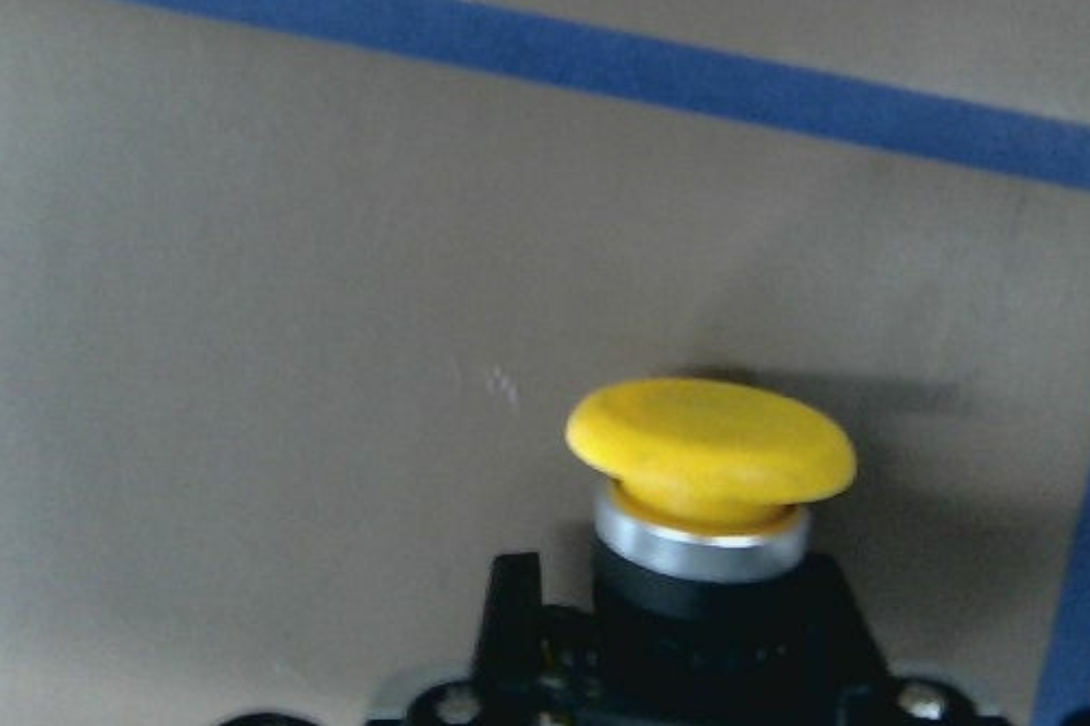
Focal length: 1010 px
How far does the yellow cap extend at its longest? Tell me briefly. 0.040 meters, roughly.
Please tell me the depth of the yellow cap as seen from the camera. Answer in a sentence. That's 0.134 meters.
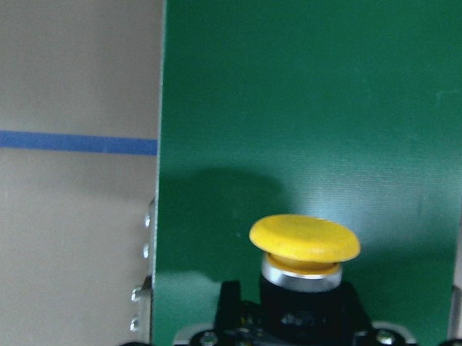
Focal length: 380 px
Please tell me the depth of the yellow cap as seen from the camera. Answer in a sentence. That's 0.134 meters.
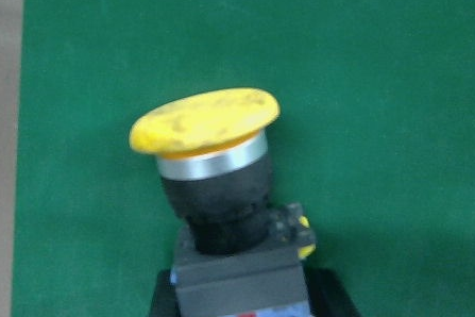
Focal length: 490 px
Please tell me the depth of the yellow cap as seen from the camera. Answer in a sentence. That's 0.118 meters.
